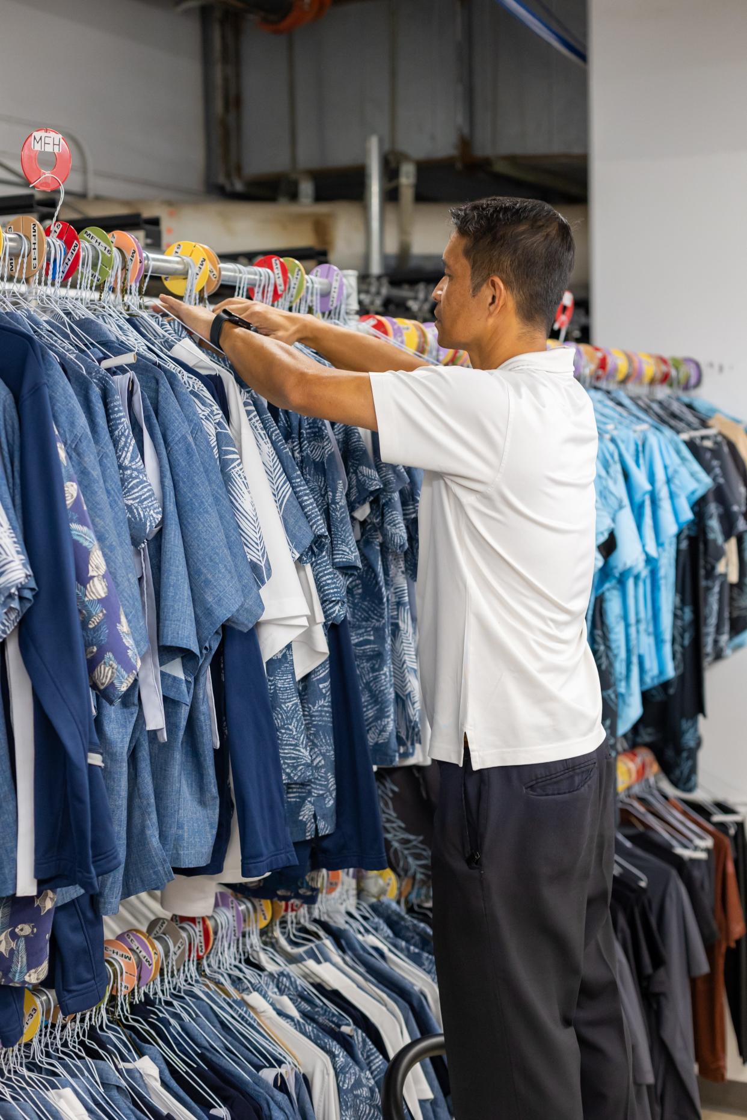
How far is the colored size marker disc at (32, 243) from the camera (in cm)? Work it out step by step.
Opposite edges: (21, 216), (31, 283)
Real size ≈ 11.0 cm
Apparent size = sqrt((31 - 21)^2 + (283 - 216)^2) = 68 px
Focal length ≈ 1140 px
Depth = focal length * real size / apparent size = 1140 * 11.0 / 68 = 184.4 cm
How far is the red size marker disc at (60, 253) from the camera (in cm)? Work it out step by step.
Opposite edges: (64, 222), (63, 285)
Real size ≈ 10.4 cm
Apparent size = sqrt((64 - 63)^2 + (285 - 222)^2) = 63 px
Depth = focal length * real size / apparent size = 1140 * 10.4 / 63 = 188.2 cm
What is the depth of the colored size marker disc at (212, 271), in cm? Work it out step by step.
Opposite edges: (206, 246), (208, 297)
Real size ≈ 9.5 cm
Apparent size = sqrt((208 - 206)^2 + (297 - 246)^2) = 51 px
Depth = focal length * real size / apparent size = 1140 * 9.5 / 51 = 212.4 cm
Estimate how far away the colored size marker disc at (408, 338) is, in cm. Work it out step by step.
Opposite edges: (407, 318), (411, 353)
Real size ≈ 7.7 cm
Apparent size = sqrt((411 - 407)^2 + (353 - 318)^2) = 35 px
Depth = focal length * real size / apparent size = 1140 * 7.7 / 35 = 250.8 cm
